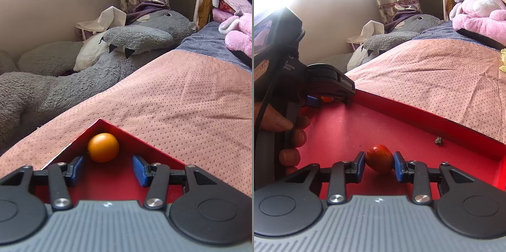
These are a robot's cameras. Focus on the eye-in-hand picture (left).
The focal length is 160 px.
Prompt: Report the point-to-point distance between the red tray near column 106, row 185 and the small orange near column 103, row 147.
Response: 4 cm.

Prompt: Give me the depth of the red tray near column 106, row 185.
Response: 15 cm.

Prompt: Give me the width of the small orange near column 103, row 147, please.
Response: 3 cm.

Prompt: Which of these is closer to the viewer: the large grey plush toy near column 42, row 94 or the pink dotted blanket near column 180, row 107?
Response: The pink dotted blanket.

